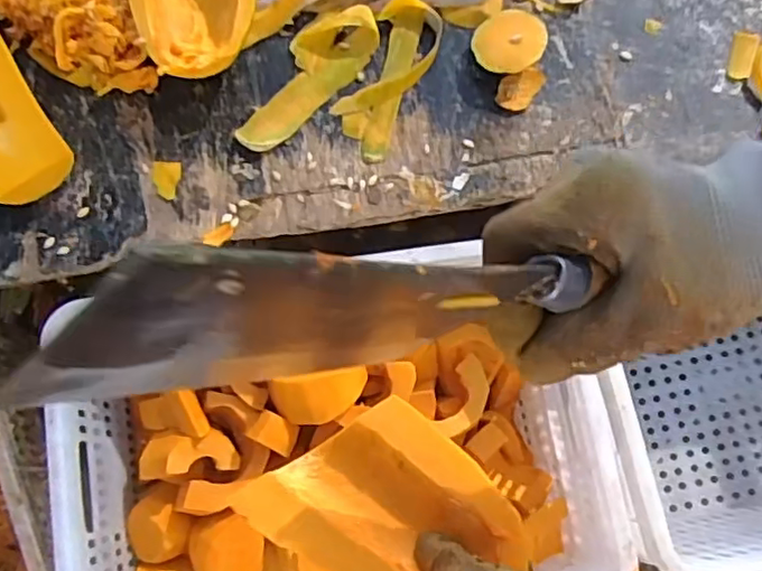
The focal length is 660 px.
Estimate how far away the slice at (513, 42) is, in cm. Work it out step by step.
Endpoints: (470, 41), (548, 41)
Actual size: about 8.1 cm
Size in the image = 548 - 470 = 78 px
Distance = focal length * actual size / size in the image = 660 * 8.1 / 78 = 68.5 cm
